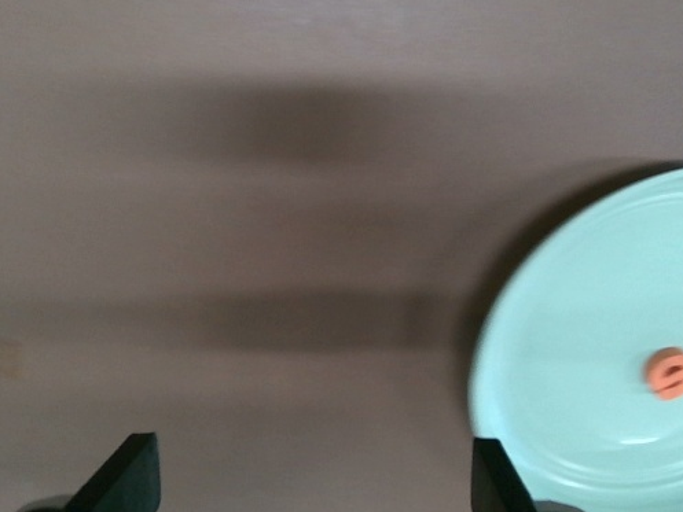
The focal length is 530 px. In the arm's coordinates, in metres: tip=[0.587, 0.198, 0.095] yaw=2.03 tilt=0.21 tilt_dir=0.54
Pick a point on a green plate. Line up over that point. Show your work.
Green plate: at (572, 335)
Where the gripper would land: (326, 314)
Error right in the picture ≈ 0.119 m
Error up in the picture ≈ -0.012 m
Picture right, in the arm's axes = (cos(yaw), sin(yaw)) = (cos(2.03), sin(2.03)) = (-0.443, 0.896)
Picture up, in the arm's axes = (-sin(yaw), cos(yaw)) = (-0.896, -0.443)
Move = error right * picture right + error up * picture up = 0.119 * (-0.443, 0.896) + (-0.012) * (-0.896, -0.443) = (-0.042, 0.112) m
New position = tip + move = (0.587, 0.198) + (-0.042, 0.112) = (0.545, 0.310) m
Distance to move = sqrt((-0.042)^2 + 0.112^2) = 0.120 m
Lined up already (within 0.02 m)? 0.120 >= 0.02, so no
